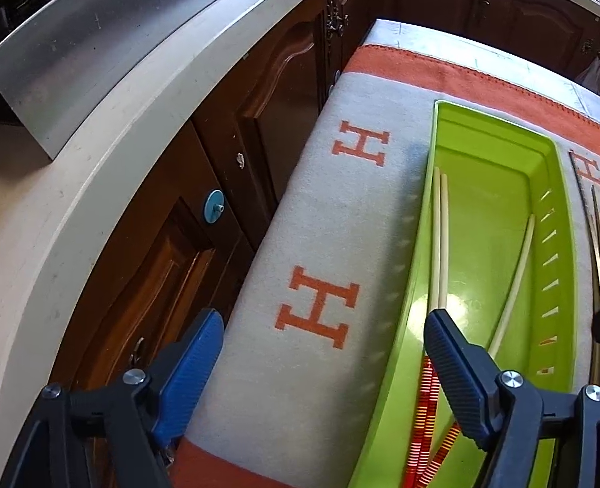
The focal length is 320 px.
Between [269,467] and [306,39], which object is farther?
[306,39]

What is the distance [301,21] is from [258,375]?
1.445ft

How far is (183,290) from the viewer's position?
0.327m

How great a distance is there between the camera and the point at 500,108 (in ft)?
0.911

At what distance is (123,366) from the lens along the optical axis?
236 millimetres

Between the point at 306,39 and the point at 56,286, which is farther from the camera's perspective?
the point at 306,39

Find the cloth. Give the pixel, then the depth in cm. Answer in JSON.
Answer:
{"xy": [322, 212], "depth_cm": 23.4}

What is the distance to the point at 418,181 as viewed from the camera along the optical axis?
240 mm

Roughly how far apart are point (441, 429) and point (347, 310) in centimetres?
10.1

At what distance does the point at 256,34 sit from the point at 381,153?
165 millimetres

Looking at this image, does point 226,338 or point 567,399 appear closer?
point 567,399

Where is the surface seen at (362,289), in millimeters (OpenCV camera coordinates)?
(41, 30, 206)

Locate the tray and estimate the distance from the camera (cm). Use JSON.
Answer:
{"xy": [561, 253], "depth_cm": 16.5}

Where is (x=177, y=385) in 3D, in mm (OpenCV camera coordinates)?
(-34, 39, 77)

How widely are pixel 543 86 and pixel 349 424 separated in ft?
1.549

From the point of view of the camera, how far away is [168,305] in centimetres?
30.3

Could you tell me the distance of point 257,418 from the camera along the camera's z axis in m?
0.174

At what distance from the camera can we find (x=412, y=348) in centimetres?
18.2

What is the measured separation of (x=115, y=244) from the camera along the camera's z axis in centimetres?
20.4
